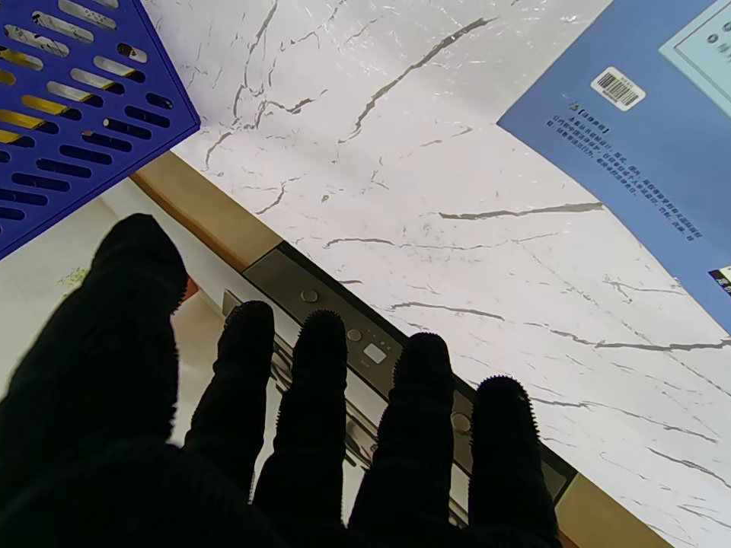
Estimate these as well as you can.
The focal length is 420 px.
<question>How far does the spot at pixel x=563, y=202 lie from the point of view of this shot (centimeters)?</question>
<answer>20.7 cm</answer>
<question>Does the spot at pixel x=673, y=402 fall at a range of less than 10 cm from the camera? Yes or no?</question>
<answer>no</answer>
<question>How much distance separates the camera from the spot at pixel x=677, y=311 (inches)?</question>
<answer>8.1 in</answer>
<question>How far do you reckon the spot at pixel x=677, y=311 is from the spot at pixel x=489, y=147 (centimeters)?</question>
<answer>11.1 cm</answer>
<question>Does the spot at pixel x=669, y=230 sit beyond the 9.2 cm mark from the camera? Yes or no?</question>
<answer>yes</answer>
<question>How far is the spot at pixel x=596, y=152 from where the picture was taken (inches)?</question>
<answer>6.6 in</answer>
